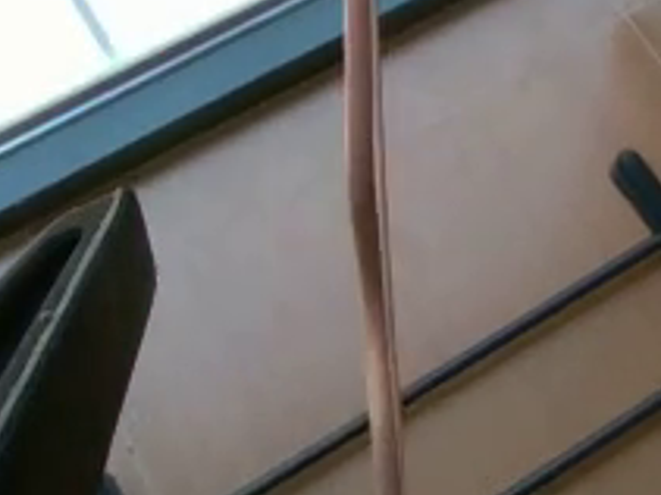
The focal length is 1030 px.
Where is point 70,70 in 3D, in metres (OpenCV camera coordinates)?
(-0.334, -0.232, 1.387)

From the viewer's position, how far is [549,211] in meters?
1.267

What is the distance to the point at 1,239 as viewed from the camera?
1.353 metres

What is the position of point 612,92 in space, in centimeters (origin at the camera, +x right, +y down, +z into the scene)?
(37.6, -20.6, 131.7)

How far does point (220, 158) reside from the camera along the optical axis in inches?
53.36

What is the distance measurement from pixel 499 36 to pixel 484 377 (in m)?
0.478

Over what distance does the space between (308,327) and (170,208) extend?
0.803 ft

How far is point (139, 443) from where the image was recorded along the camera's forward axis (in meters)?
1.226

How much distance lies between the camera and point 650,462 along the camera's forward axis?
113.6 centimetres

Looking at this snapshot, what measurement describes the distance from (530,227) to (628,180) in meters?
0.137

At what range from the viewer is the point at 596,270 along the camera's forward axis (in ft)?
4.023

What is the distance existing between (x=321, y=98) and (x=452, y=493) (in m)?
0.547

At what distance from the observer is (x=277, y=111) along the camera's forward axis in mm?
1371

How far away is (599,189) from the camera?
1.268 metres

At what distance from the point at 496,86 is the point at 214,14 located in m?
0.390

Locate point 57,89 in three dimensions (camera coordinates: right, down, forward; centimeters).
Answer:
(-34.7, -20.5, 137.5)

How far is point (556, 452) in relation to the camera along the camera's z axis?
1.153 metres

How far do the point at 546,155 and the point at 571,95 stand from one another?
9.5cm
